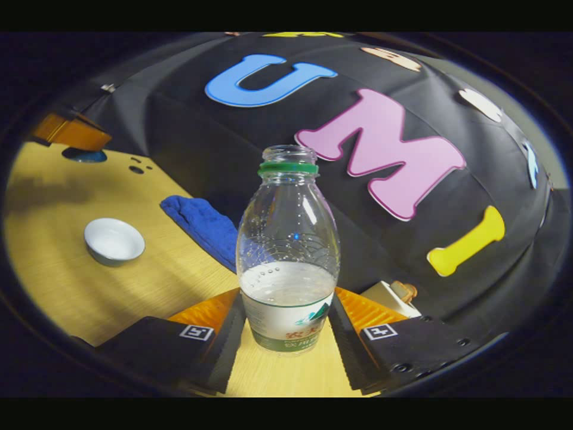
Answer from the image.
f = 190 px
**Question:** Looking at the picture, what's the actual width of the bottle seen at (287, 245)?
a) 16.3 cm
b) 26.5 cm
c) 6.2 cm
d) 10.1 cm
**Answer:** c)

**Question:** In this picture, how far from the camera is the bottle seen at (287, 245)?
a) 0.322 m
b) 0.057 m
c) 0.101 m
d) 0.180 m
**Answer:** c)

